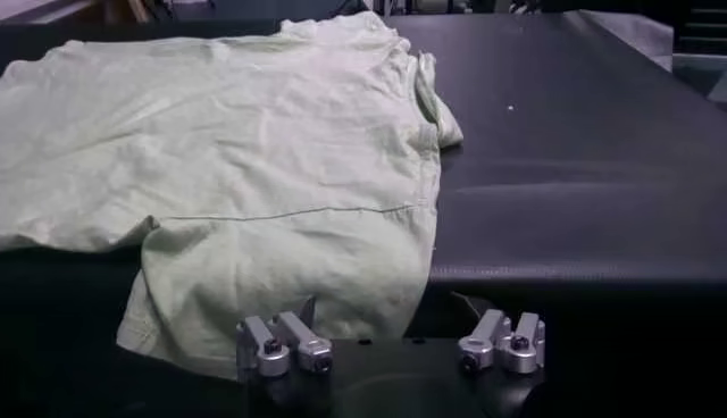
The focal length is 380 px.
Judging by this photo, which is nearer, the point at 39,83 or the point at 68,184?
the point at 68,184

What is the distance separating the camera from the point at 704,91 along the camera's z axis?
1.043 meters

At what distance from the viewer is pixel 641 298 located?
0.233m

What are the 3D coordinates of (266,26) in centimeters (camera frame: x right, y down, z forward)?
(-16.7, -31.6, 62.4)

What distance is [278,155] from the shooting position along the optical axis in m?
0.321

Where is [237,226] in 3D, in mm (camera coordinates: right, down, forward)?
(-89, 8, 259)

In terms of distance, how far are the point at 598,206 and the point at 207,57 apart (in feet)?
1.621

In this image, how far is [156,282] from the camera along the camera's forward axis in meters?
0.233

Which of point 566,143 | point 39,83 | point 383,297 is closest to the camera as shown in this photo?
point 383,297

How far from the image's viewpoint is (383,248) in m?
0.243

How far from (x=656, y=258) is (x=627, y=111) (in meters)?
0.206

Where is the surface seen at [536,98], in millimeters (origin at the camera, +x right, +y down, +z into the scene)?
(187, -128, 407)

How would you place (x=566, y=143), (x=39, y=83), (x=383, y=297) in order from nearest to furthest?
(x=383, y=297)
(x=566, y=143)
(x=39, y=83)

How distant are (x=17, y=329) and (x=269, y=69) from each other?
0.351 metres

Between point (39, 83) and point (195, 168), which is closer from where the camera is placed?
point (195, 168)

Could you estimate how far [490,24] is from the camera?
0.592 metres

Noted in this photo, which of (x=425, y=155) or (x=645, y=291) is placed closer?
(x=645, y=291)

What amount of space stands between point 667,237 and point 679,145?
133 millimetres

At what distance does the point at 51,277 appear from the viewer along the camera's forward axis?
0.813 ft

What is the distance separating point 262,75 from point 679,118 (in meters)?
0.446

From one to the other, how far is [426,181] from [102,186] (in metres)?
0.258

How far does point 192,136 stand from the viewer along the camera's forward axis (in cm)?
34.8

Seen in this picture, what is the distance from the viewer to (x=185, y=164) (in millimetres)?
316
